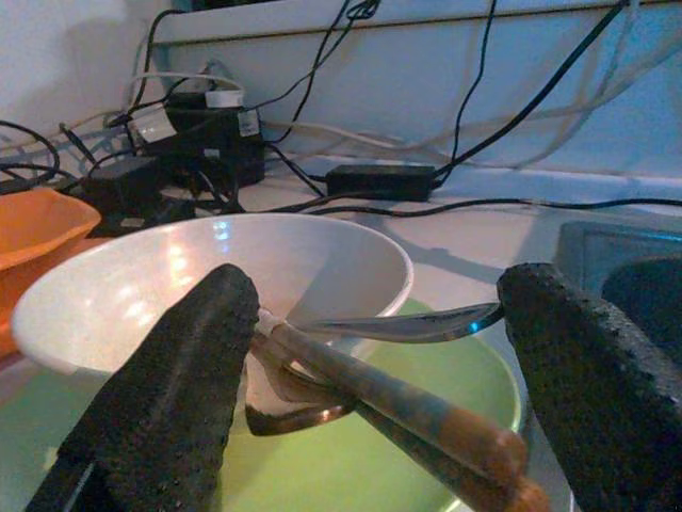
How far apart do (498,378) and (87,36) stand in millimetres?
691

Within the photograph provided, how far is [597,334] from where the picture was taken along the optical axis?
69 millimetres

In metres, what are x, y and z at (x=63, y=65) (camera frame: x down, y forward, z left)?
(-0.257, 0.579, 0.377)

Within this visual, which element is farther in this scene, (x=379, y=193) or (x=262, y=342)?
(x=379, y=193)

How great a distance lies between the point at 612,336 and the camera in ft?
0.220

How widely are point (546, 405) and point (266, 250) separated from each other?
0.188m

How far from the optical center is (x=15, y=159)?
53.2 cm

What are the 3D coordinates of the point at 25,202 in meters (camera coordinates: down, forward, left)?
(-0.045, 0.361, 0.268)

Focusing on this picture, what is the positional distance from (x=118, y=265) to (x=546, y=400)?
202mm

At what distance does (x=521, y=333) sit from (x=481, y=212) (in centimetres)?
38.6

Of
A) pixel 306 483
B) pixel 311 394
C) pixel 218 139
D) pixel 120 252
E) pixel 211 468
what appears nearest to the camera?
pixel 211 468

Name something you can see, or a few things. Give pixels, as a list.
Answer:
- shiny metal spoon (410, 323)

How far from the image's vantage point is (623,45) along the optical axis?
0.390m

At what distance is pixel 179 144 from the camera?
55.7 cm

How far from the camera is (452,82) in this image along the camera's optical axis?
1.556ft

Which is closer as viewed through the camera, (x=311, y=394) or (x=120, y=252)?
(x=311, y=394)

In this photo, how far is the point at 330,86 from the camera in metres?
0.553

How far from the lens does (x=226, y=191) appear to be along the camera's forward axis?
54.0 centimetres
